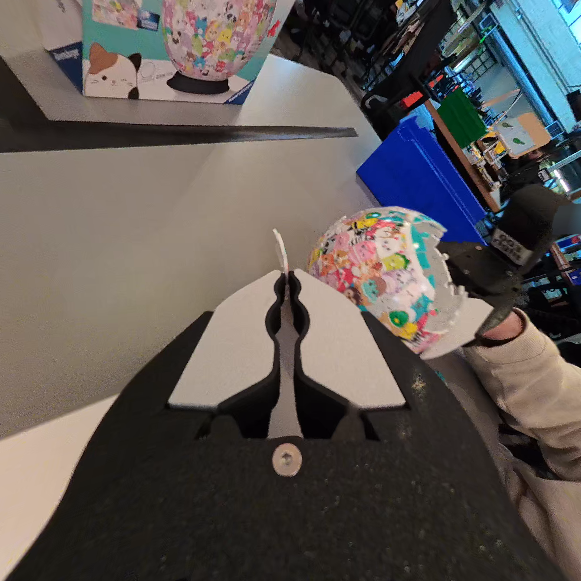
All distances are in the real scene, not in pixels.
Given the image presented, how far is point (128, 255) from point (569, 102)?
10.091 ft

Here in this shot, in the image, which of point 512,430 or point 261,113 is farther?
point 512,430

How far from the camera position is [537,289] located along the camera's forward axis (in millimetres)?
2832

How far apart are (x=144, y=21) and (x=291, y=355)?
11.01 inches

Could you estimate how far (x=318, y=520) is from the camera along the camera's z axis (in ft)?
0.136

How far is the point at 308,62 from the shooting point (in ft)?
8.181

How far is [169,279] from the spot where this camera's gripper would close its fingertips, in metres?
0.096

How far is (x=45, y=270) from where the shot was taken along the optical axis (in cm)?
14.0

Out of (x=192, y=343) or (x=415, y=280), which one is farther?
(x=415, y=280)

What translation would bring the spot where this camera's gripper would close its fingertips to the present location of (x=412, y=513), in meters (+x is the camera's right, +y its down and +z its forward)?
(0.022, 0.048, -0.101)

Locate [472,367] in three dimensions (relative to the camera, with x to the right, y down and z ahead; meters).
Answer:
(0.320, 0.135, 0.429)

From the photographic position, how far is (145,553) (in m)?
0.038

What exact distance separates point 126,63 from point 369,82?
465.5cm

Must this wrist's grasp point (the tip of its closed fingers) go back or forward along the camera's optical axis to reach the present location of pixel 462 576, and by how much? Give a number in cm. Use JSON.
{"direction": "back", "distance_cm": 10.7}

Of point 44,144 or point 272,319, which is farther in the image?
point 44,144

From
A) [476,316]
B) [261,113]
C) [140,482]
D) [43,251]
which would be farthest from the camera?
[261,113]

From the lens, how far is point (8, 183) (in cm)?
14.5

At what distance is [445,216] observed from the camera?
426 millimetres

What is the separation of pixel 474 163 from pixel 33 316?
1.848 metres

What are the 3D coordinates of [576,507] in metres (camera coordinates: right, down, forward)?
(0.368, 0.279, 0.314)

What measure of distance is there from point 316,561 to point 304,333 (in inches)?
2.26

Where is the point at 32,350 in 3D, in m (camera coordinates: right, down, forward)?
(-0.132, 0.031, 0.125)

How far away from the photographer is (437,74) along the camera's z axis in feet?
13.646

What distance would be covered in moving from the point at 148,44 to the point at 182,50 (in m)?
0.033

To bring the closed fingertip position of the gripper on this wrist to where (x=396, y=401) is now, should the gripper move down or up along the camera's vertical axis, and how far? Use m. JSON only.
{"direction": "down", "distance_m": 0.039}

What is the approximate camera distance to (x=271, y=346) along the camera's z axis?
80 millimetres

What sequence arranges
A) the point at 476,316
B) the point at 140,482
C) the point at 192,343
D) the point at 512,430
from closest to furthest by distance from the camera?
the point at 140,482 < the point at 192,343 < the point at 476,316 < the point at 512,430
